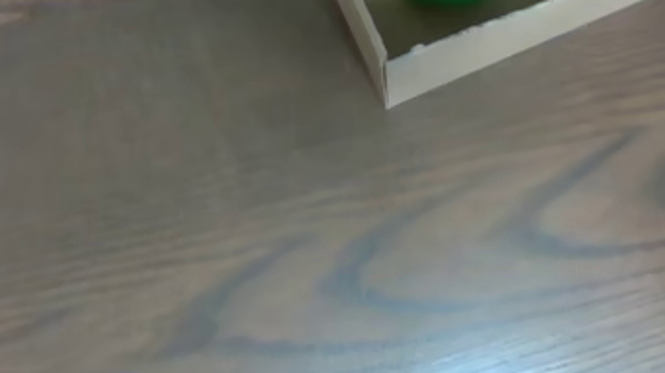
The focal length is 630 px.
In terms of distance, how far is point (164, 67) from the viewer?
411 mm

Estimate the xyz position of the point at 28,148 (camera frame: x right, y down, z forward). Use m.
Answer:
(-0.180, -0.023, 0.414)

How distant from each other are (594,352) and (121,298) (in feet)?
0.930

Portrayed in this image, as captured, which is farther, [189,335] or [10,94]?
[10,94]

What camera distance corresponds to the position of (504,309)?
1.212 ft

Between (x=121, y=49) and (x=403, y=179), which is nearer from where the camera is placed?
(x=403, y=179)

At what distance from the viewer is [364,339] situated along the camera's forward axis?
37.7 cm

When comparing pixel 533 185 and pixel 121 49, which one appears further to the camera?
pixel 121 49

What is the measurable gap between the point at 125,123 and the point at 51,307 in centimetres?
11.7

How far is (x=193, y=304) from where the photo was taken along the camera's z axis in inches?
15.39

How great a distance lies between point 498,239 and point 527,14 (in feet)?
0.463

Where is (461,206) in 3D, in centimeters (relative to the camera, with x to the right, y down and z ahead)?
(8.0, 1.3, 38.0)

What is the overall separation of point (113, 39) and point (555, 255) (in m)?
0.303

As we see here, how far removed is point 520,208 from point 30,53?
1.036ft

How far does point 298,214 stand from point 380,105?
83 millimetres

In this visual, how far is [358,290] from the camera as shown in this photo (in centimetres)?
38.1

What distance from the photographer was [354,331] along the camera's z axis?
1.240ft

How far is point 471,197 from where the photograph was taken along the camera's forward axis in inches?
14.94

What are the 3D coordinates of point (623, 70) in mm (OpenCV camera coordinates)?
(184, -74, 378)

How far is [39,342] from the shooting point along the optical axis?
398mm

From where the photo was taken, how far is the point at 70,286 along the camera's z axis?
40.0cm
